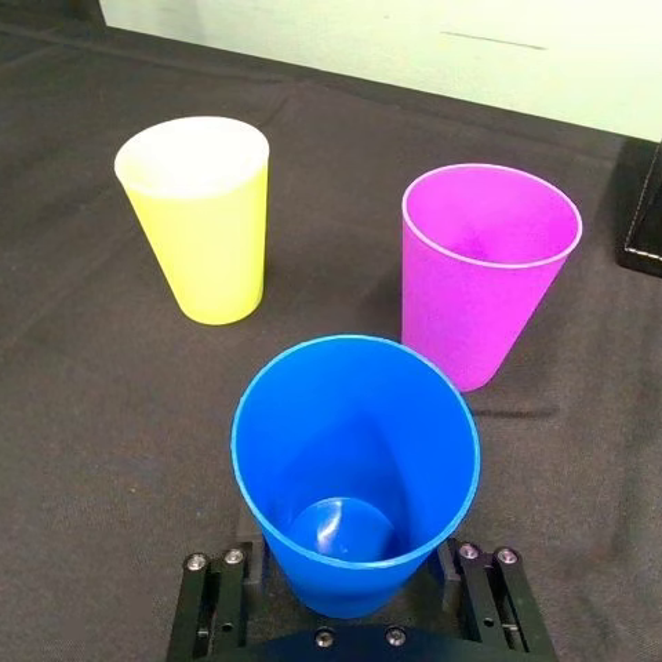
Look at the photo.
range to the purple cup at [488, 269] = 17.6 cm.
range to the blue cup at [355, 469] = 18.4 cm.
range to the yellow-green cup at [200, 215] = 21.2 cm.
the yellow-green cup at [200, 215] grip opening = 5.7 cm.
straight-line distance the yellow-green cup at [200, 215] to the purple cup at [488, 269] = 11.0 cm.
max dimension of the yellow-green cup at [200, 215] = 9.3 cm.
